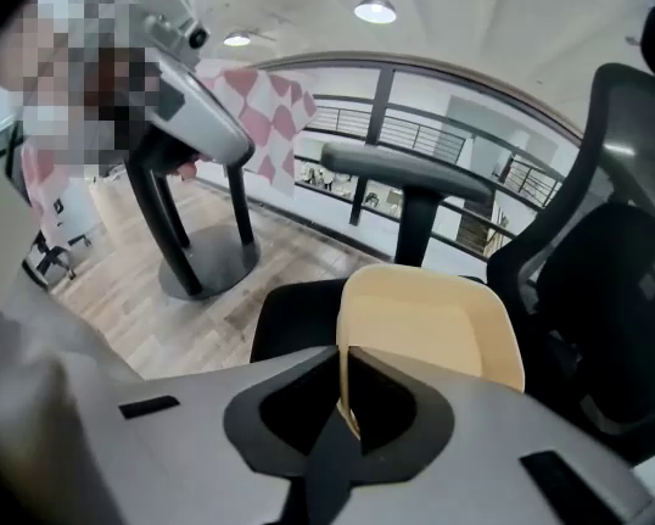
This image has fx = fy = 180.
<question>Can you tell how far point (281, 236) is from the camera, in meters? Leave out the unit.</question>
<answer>1.149</answer>
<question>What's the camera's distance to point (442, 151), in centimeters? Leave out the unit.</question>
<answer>523.7</answer>
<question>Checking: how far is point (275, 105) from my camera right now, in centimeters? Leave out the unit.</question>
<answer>36.3</answer>
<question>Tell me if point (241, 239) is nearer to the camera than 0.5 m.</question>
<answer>Nope</answer>
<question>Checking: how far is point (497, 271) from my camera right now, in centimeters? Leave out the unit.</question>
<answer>30.5</answer>
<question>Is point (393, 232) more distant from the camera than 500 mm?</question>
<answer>Yep</answer>
